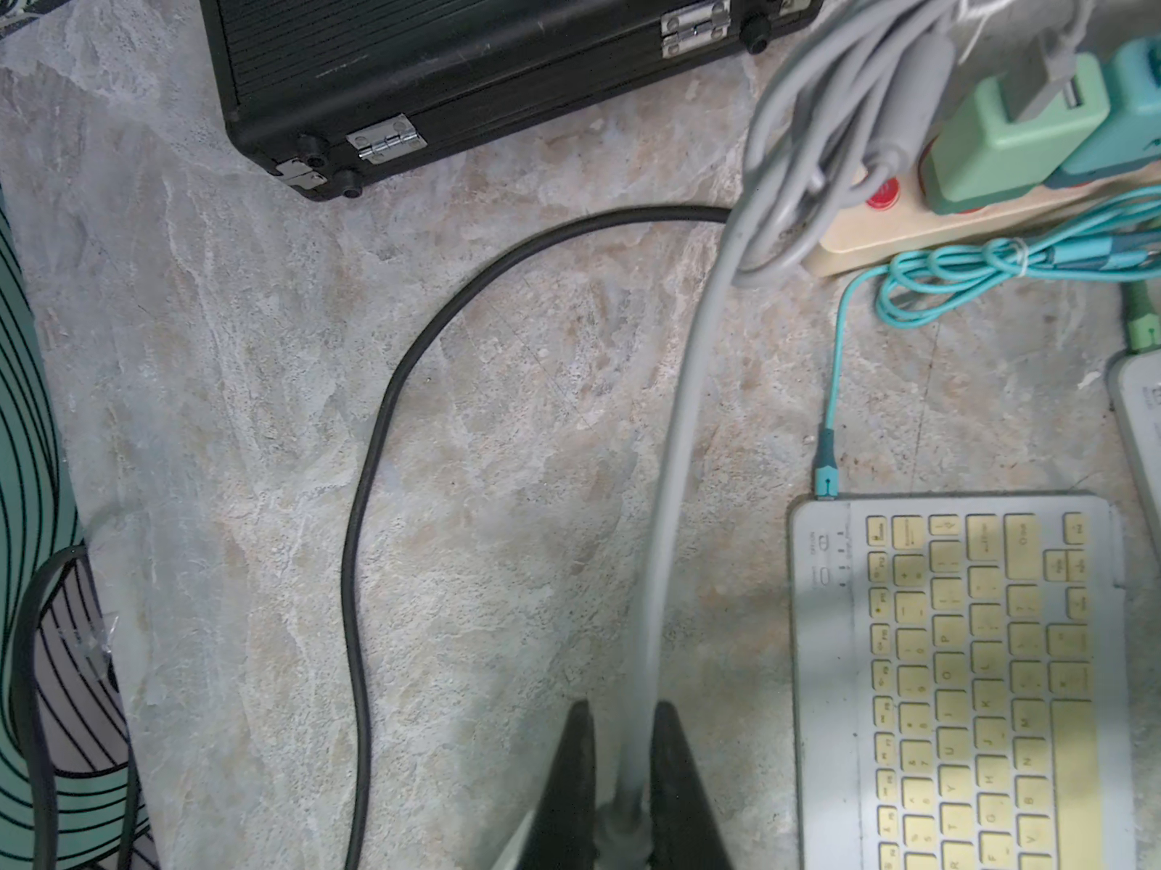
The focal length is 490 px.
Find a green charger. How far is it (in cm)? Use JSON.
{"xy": [993, 155], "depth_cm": 17.8}
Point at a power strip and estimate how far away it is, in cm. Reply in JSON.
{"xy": [887, 228], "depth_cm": 22.5}
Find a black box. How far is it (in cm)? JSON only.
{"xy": [364, 88], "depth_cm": 22.6}
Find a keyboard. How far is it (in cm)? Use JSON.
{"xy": [959, 644], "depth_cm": 24.0}
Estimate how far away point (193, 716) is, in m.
0.305
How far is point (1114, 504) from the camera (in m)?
0.236
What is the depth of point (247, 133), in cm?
23.4
